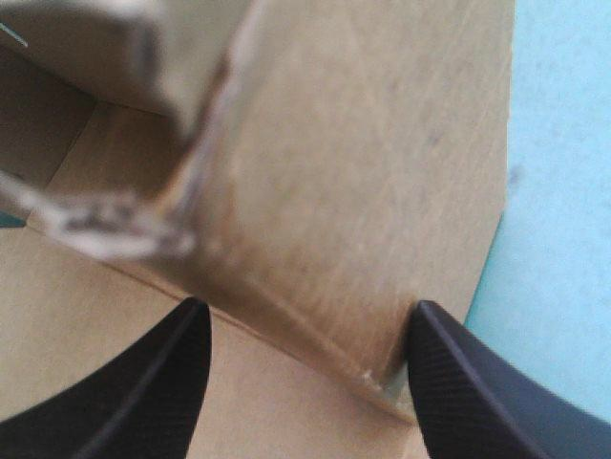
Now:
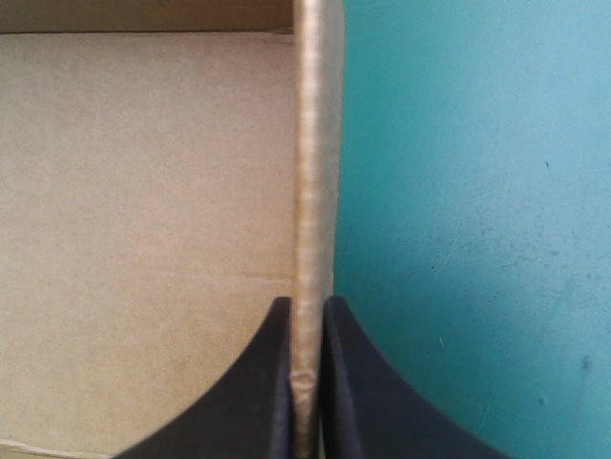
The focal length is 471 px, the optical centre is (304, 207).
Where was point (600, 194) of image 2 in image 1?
out of view
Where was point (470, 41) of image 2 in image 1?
out of view
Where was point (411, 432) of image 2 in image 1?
on the gripper
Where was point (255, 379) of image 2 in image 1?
on the gripper
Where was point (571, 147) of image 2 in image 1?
out of view
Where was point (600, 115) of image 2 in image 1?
out of view
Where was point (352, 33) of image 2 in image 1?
out of view
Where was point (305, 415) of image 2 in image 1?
moved
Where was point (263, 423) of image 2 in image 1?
on the gripper
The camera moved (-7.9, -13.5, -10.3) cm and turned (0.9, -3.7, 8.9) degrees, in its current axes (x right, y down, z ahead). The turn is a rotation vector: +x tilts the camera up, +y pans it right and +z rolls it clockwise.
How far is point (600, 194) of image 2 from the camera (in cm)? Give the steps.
In image 1: out of view, so can't triangulate
Depth by eye ≈ 34.2 cm
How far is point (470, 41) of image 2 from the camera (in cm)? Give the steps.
In image 1: out of view, so can't triangulate
Depth by eye ≈ 42.5 cm
